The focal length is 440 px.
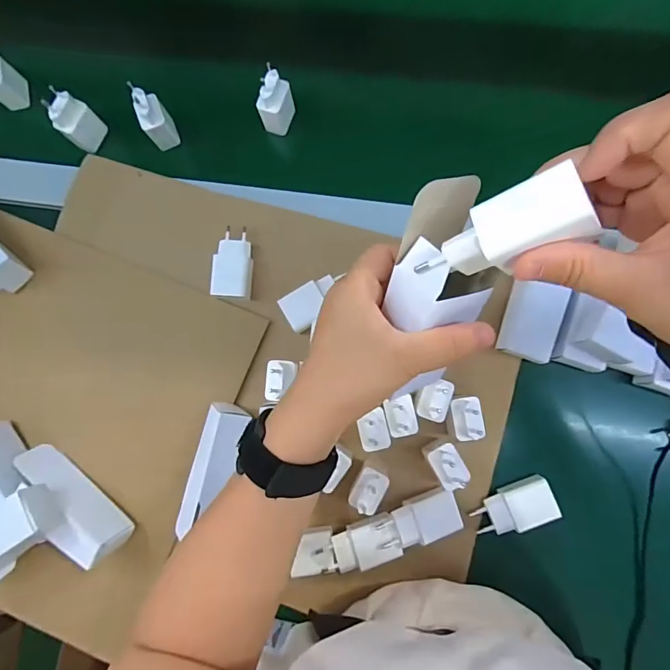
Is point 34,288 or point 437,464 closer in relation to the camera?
point 437,464

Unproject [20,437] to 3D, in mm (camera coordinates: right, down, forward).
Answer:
(-337, 110, 472)

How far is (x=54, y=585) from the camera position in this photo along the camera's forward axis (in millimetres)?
467

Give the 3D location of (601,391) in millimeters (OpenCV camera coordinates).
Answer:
(292, 62, 482)

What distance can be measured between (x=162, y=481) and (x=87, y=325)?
0.739 ft

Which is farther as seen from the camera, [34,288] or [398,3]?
[398,3]

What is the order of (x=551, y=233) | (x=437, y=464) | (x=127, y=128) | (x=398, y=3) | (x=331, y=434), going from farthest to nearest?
(x=398, y=3)
(x=127, y=128)
(x=437, y=464)
(x=331, y=434)
(x=551, y=233)

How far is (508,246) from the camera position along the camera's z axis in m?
0.19

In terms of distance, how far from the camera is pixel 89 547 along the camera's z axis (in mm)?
410

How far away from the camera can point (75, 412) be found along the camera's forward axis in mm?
500

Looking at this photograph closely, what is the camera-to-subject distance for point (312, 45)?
73.8 centimetres

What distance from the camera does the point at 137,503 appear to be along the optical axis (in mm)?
549

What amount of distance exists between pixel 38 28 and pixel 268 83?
1.51m

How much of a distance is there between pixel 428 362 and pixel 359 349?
0.04 m

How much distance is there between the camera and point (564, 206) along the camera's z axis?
0.18m

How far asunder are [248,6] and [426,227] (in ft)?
2.28

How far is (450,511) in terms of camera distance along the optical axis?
0.42 m

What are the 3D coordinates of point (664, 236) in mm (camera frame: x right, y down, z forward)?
(128, -38, 171)

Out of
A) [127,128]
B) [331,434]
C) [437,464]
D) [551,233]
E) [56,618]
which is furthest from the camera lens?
[127,128]

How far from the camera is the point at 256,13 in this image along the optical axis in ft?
2.32

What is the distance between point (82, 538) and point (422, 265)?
40.6 cm

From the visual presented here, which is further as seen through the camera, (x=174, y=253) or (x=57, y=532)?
(x=174, y=253)

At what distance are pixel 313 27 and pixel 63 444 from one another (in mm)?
731
